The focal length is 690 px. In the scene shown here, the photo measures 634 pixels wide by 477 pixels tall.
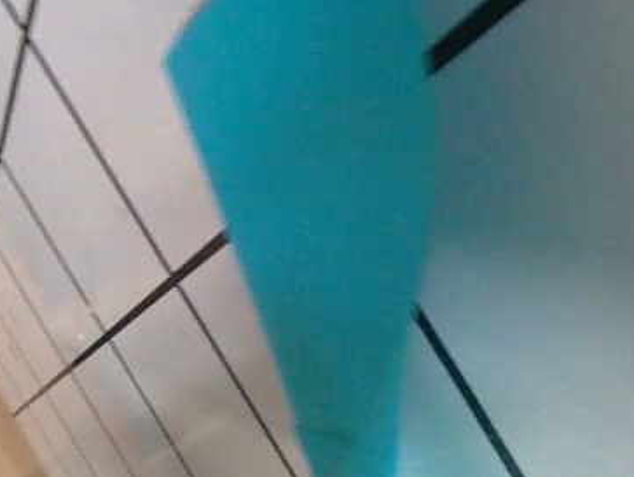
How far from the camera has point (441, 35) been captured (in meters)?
0.118

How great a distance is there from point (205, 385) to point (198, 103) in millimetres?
119

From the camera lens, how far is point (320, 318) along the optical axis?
17.7 centimetres

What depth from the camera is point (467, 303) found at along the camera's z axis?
0.139 m

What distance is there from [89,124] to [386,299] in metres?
0.128

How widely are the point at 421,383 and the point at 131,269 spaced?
0.135 meters

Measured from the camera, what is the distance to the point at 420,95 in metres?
0.125

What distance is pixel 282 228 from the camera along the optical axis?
171mm

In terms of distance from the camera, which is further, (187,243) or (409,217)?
(187,243)

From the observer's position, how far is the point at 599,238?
0.371 ft

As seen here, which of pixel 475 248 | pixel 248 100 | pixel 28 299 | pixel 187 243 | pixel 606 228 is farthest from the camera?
pixel 28 299

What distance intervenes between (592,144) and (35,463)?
2.371ft

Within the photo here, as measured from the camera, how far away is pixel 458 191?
12.9cm

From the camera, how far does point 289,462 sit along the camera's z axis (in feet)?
0.752

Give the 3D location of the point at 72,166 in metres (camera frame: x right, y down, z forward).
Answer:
(-0.093, -0.027, 0.255)

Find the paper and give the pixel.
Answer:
(327, 194)

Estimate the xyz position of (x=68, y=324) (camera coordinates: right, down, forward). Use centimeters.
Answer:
(-13.2, 4.6, 35.3)

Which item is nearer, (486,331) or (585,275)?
(585,275)
